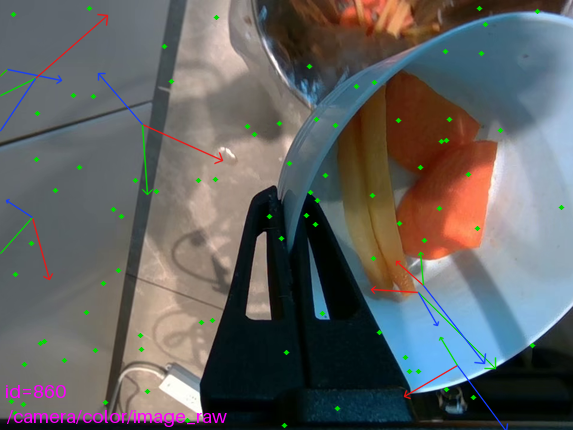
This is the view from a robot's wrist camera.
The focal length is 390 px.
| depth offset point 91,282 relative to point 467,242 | 0.338 metres |
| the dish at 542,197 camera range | 0.144 metres |
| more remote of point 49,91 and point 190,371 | point 190,371 |
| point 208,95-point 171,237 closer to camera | point 208,95 |
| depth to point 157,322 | 0.766 metres |
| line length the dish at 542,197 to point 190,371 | 0.799 metres |
